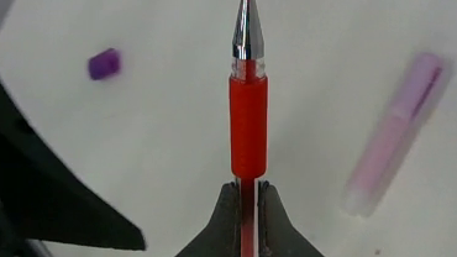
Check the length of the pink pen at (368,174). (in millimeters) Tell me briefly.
121 millimeters or so.

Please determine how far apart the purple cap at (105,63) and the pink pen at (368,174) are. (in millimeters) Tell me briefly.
Estimated: 284 millimeters.

